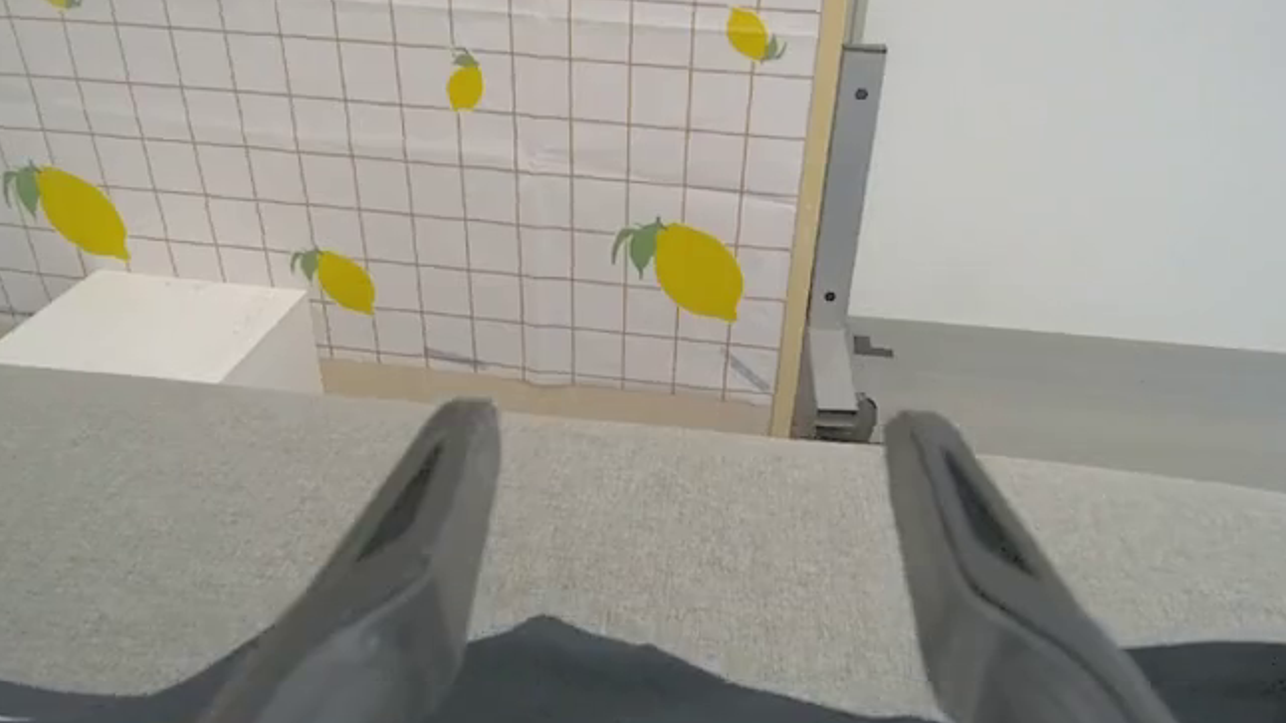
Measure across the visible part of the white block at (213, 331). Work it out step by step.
Actual size ≈ 25.2 cm
Endpoints: (33, 314), (312, 341)
Size in the image = √((312 - 33)² + (341 - 314)²) = 280 px
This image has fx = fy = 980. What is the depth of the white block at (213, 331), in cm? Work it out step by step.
Depth = focal length × actual size / size in the image = 980 × 25.2 / 280 = 88.2 cm
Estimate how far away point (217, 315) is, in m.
0.902
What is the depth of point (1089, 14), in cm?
88.4
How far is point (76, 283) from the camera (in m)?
0.979
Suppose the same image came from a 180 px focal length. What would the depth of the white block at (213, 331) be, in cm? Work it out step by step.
Depth = focal length × actual size / size in the image = 180 × 25.2 / 280 = 16.2 cm
